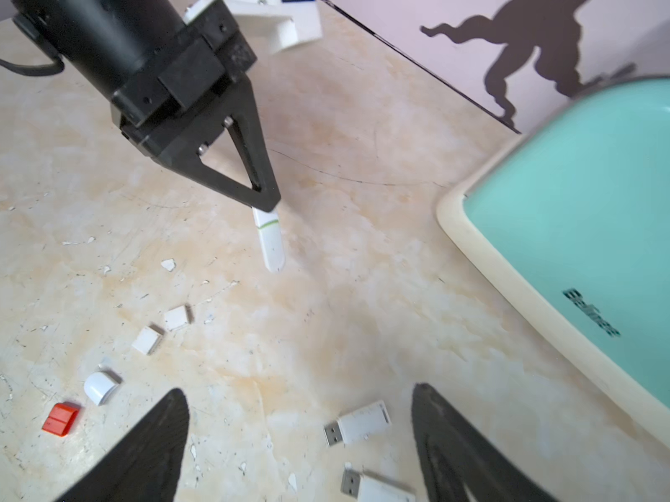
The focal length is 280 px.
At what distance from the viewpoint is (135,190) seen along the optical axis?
27.4 cm

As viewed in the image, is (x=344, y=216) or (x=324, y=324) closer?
(x=324, y=324)

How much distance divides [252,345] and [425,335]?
0.161m

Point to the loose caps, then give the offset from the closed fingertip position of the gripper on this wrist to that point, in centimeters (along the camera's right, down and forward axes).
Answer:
(175,317), offset (-12.8, 0.6, 13.6)

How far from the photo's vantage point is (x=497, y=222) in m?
0.273

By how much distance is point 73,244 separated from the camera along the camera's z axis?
24.0 centimetres

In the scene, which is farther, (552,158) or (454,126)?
(454,126)

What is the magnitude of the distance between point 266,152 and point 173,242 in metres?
0.151

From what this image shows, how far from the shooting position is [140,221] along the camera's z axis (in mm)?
262

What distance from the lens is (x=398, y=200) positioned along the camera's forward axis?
0.336 metres

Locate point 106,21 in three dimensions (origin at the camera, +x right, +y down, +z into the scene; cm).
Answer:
(-10.0, -9.4, 10.8)

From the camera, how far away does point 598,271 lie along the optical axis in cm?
23.7

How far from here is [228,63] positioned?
0.422 feet

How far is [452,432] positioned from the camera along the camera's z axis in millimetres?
79

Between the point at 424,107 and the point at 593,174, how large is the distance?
0.812ft

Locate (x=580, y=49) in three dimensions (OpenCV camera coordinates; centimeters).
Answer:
(29.0, -22.5, 37.2)

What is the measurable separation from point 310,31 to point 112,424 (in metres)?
0.301

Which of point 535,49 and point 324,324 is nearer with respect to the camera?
point 324,324
